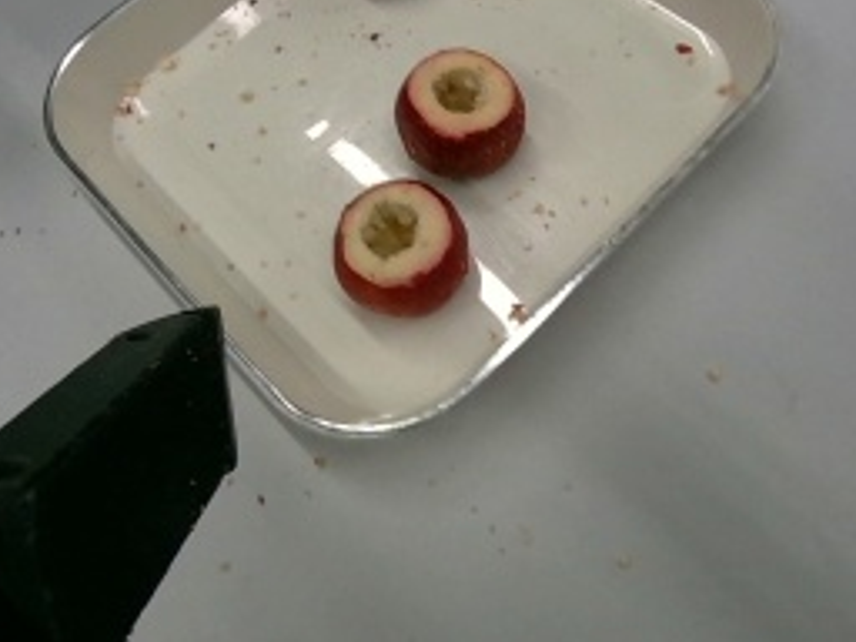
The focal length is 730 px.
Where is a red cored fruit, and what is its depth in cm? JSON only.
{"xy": [399, 242], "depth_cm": 16.2}
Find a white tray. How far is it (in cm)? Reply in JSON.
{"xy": [222, 95], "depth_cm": 20.5}
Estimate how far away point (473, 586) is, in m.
0.15
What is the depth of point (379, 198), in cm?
16.2
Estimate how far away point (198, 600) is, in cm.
15.5
